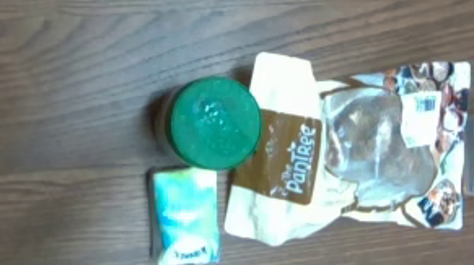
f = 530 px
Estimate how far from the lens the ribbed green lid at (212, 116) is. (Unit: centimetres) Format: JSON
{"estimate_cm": 36.8}
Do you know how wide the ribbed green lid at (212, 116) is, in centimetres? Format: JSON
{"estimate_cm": 6.5}
